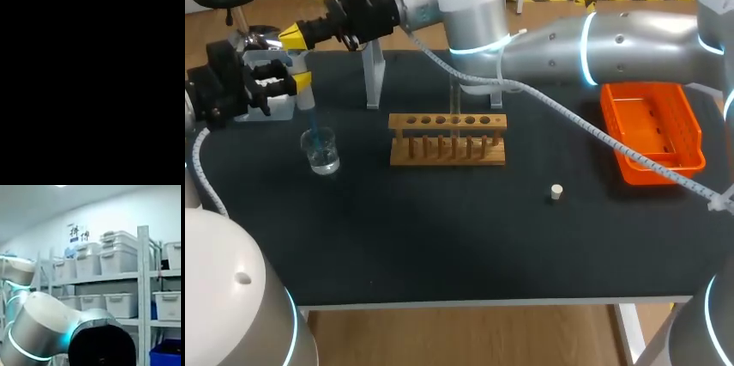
- which nearer pixel (58, 264) vs pixel (92, 201): pixel (58, 264)
- pixel (66, 299) camera range: 2.14 m
- which nearer pixel (156, 323) vs pixel (94, 207): pixel (156, 323)
